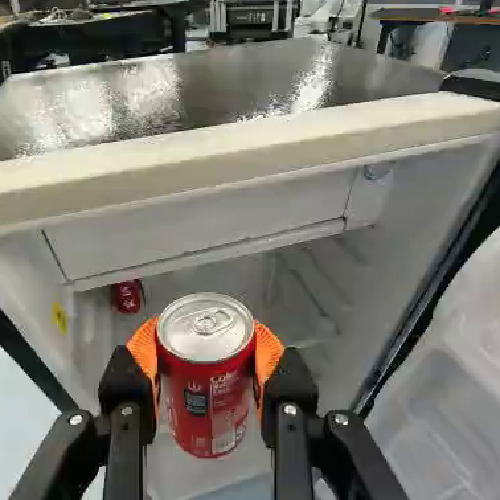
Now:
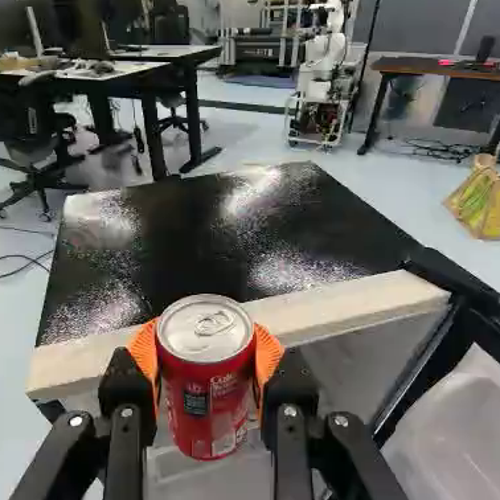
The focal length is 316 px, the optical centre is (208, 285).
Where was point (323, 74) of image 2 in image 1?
[320, 26]
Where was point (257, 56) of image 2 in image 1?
[249, 21]
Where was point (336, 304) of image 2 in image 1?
[360, 118]
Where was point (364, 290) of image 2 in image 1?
[396, 107]
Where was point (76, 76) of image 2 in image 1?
[52, 24]
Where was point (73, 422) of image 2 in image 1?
on the gripper
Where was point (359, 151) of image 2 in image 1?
hidden
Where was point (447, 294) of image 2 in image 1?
out of view
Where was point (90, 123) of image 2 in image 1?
hidden
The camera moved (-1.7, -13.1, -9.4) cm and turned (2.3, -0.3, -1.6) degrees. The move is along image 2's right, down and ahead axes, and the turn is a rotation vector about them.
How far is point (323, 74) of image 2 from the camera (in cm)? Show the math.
In image 1: (320, 26)
Lens distortion: too large to triangulate
Estimated depth ≈ 246.8 cm
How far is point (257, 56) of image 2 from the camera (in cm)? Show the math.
In image 1: (249, 21)
Lens distortion: too large to triangulate
Estimated depth ≈ 493.0 cm
